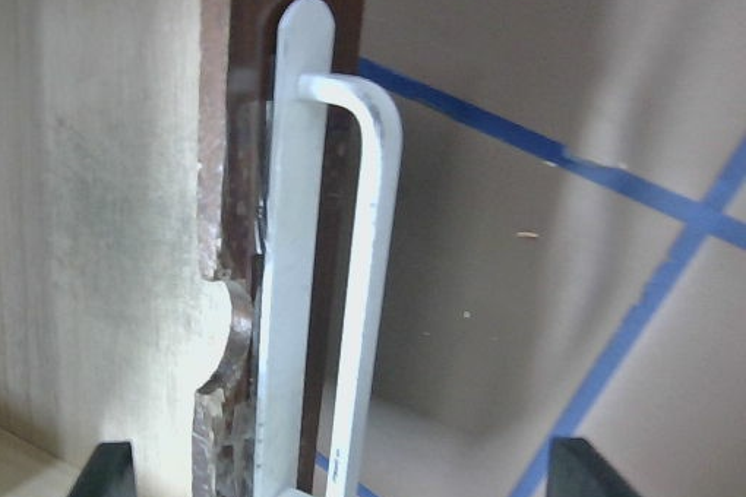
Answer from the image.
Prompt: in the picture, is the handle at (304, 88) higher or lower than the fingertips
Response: Higher

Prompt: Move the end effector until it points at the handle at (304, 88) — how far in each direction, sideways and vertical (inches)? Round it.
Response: 0 in to the left; 3 in up

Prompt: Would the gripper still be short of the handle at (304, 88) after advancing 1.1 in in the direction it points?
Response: Yep

